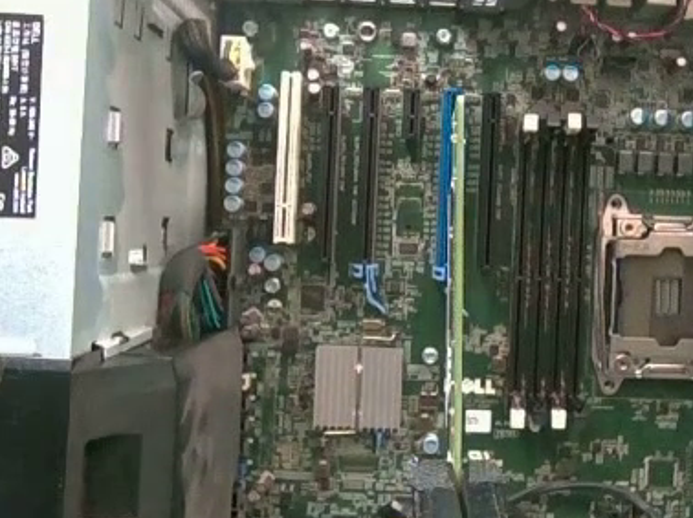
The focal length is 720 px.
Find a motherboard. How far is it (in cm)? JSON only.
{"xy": [501, 218], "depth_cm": 37.2}
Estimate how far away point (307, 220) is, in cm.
36.9
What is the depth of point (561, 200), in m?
0.371
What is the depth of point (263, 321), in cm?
37.0
